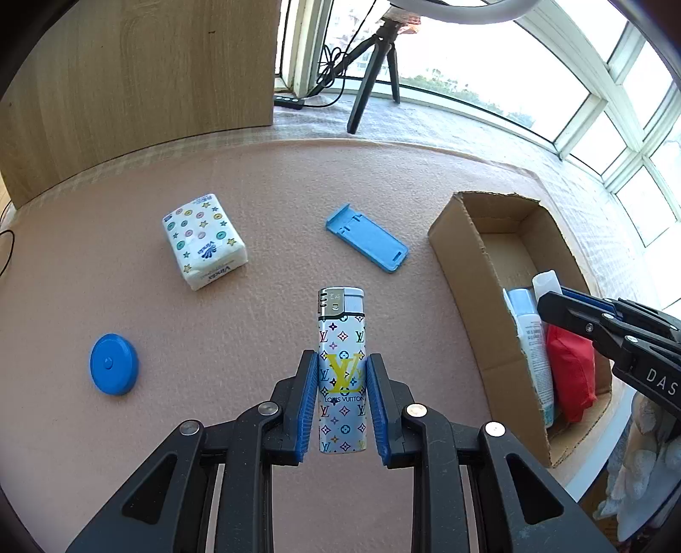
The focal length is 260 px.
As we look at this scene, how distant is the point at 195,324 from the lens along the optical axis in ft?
0.590

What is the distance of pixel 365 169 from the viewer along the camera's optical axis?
0.289m

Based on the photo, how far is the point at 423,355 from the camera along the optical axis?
0.671 feet

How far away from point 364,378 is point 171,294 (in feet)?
0.562

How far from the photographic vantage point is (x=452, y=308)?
22.9cm

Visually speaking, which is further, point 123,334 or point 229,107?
point 229,107

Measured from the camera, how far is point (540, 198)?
382 millimetres

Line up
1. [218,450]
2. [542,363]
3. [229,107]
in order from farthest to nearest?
[229,107], [542,363], [218,450]

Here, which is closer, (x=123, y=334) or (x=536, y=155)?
(x=123, y=334)

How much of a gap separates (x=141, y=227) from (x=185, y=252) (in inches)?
3.75

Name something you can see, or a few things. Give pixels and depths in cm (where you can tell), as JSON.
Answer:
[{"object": "tissue pack", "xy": [204, 240], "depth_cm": 18.0}, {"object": "blue round disc", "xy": [114, 365]}, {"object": "patterned lighter", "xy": [341, 366], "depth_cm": 11.4}, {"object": "cap", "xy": [547, 283], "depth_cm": 12.7}, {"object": "box", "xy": [464, 255], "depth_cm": 20.6}, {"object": "blue phone stand", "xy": [366, 243], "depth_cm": 23.5}]

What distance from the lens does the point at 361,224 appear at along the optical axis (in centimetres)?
24.4

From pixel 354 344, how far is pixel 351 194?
19.5 cm

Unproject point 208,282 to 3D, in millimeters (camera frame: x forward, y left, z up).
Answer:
(189, 106, 6)

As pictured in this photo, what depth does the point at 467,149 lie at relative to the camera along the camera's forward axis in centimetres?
38.8

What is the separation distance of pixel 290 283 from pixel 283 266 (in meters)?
0.017

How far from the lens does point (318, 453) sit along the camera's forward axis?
0.520 feet

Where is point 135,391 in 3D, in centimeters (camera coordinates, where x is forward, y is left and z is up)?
(14.6, 16.1, -7.9)
